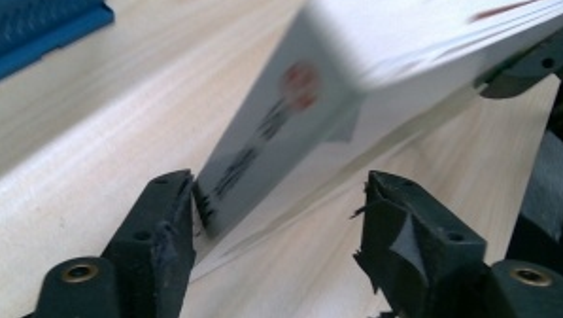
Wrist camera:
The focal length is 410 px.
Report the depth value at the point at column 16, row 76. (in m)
about 0.185 metres
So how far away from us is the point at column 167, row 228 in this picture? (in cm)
about 7.8 centimetres
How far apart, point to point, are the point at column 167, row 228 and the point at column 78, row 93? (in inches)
about 5.7 inches
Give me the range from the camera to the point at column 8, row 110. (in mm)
about 174 millimetres
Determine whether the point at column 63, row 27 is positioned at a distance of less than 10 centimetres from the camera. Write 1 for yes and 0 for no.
0
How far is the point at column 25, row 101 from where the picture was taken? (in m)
about 0.180 metres
